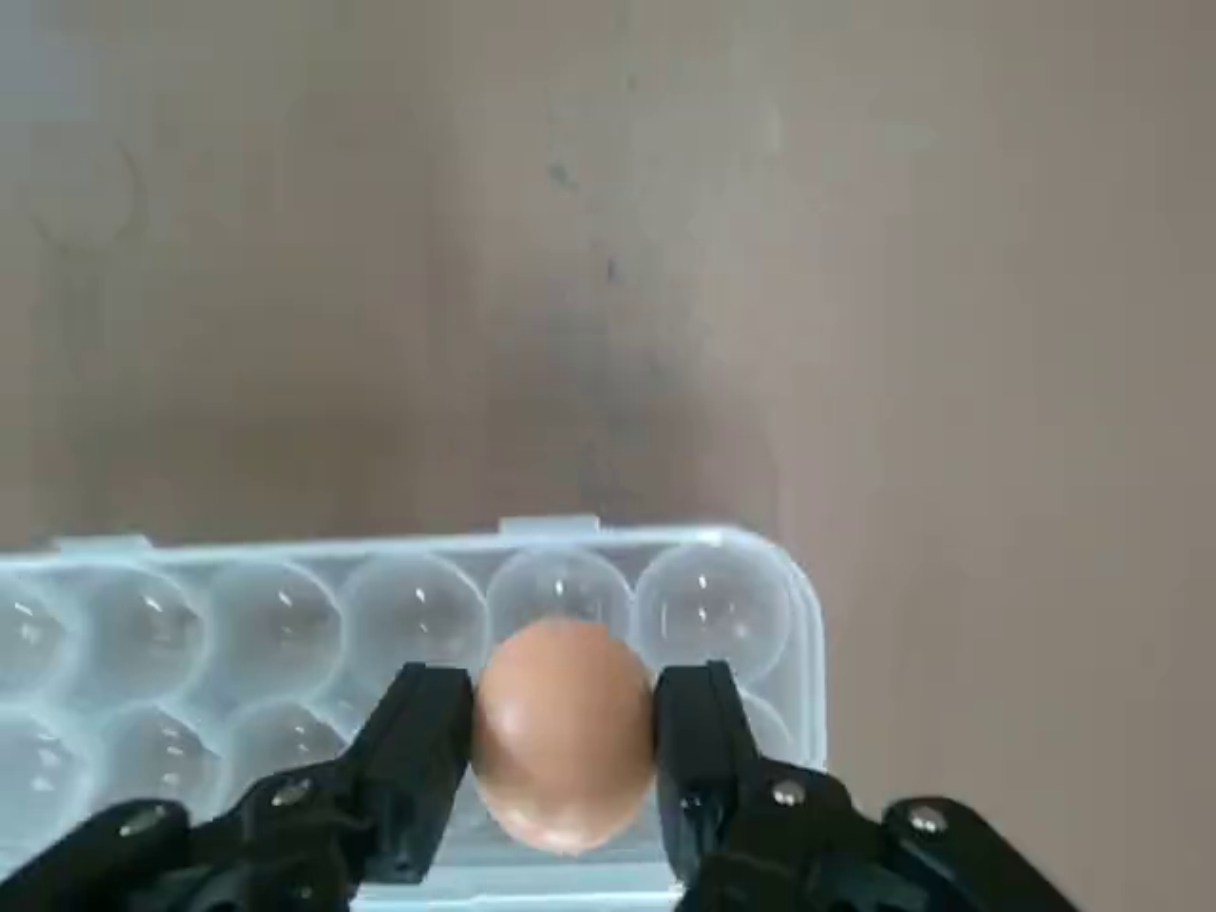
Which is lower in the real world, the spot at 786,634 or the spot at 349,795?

the spot at 786,634

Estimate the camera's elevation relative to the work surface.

254 millimeters

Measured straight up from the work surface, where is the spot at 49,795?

17 millimeters

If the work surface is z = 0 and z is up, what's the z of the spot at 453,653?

20 millimeters

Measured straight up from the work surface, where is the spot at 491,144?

0 millimeters

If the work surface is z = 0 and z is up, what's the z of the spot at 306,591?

22 millimeters

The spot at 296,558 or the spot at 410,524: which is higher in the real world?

the spot at 296,558

